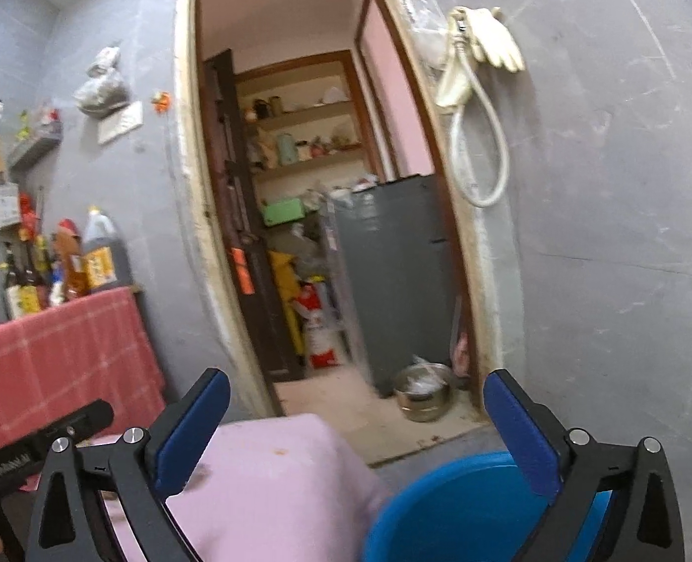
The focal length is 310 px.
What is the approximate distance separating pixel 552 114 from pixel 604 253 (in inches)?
12.44

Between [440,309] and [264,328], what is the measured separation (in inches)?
35.36

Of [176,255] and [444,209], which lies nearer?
[176,255]

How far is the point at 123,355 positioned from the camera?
559 millimetres

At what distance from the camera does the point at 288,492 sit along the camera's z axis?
0.227 m

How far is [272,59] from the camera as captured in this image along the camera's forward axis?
5.697ft

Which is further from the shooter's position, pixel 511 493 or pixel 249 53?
pixel 249 53

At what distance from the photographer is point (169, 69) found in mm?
643

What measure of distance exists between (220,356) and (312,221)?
108.1cm

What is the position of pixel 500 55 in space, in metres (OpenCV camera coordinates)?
(0.328, -0.486, 0.459)

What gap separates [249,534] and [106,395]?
0.513 metres

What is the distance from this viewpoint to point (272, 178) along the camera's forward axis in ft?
6.432

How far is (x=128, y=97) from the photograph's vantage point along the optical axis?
63.0 cm

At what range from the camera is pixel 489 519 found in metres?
0.299

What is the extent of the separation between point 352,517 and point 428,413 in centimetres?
82.9

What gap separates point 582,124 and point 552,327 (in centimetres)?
51.9

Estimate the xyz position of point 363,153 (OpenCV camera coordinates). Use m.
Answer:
(0.120, -0.885, 1.982)

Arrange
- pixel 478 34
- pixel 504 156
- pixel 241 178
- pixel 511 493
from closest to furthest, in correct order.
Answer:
pixel 511 493
pixel 478 34
pixel 504 156
pixel 241 178

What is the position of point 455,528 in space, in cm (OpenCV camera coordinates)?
(15.3, 35.0, 30.4)

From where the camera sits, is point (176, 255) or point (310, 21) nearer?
point (176, 255)

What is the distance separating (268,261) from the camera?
1548 millimetres

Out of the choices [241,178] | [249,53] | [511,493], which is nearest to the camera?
[511,493]

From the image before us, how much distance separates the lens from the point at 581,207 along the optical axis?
488 millimetres
